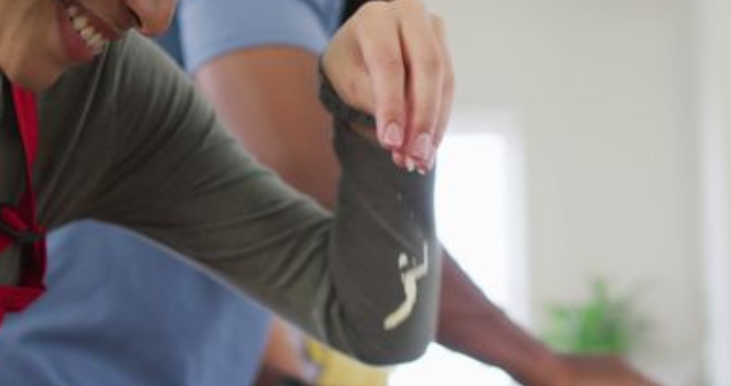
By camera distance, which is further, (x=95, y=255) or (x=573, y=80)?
(x=573, y=80)

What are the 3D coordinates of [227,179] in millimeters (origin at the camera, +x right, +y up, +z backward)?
(-98, 9, -1174)

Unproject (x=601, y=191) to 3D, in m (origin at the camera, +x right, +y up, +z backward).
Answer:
(1.09, 0.01, -7.51)

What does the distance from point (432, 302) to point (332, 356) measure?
1312mm

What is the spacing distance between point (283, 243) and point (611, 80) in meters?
6.50

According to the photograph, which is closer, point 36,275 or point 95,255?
point 36,275

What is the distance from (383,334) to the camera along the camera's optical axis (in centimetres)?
112

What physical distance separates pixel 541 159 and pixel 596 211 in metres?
0.35

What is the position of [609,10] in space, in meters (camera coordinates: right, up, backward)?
(1.13, 0.85, -7.58)

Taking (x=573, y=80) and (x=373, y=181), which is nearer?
(x=373, y=181)

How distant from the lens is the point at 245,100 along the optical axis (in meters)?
1.40

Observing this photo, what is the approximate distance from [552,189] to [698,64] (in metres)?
0.91

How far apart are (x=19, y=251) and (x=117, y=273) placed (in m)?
0.35

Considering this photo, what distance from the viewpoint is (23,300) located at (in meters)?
1.02

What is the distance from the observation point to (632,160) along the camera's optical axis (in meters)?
7.54

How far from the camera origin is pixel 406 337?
1.11m

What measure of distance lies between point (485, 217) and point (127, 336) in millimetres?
6243

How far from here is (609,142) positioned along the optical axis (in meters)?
7.52

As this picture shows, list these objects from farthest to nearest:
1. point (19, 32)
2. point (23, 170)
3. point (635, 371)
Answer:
point (635, 371)
point (23, 170)
point (19, 32)

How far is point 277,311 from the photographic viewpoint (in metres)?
1.19

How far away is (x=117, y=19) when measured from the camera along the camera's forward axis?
0.87m

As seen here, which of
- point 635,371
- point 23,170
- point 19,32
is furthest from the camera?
point 635,371

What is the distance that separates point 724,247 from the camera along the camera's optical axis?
626cm
